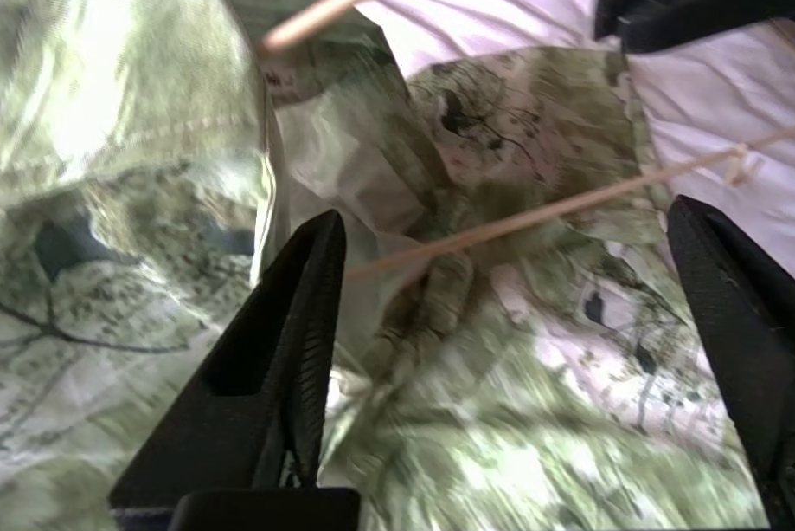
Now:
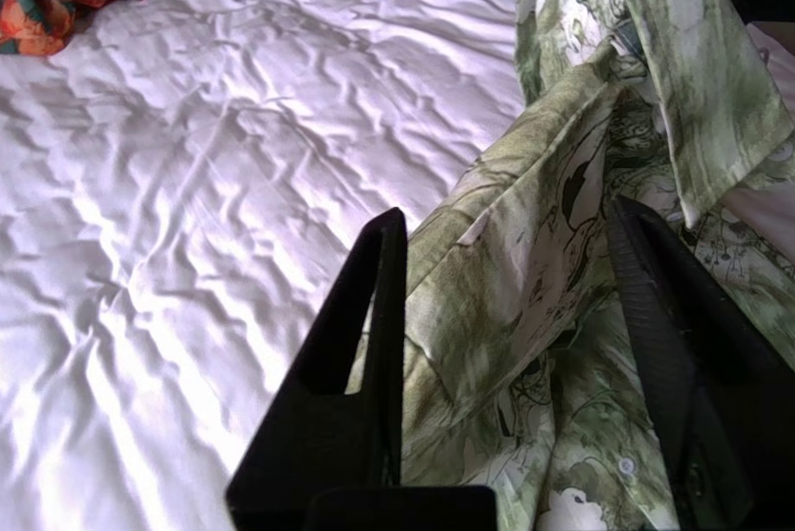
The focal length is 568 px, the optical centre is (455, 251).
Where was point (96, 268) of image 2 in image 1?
out of view
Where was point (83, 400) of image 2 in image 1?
out of view
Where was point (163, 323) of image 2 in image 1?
out of view
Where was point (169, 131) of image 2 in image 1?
out of view
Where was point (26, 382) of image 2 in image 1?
out of view
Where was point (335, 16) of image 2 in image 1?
out of view
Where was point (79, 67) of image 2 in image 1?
out of view
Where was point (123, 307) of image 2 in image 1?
out of view
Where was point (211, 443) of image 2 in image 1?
out of view
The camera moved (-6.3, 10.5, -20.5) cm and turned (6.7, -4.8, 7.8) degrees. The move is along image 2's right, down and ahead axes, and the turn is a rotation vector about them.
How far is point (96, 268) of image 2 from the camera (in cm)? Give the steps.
In image 1: out of view, so can't triangulate
Depth ≈ 55.1 cm
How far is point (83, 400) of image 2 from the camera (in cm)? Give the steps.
In image 1: out of view, so can't triangulate
Depth ≈ 48.4 cm
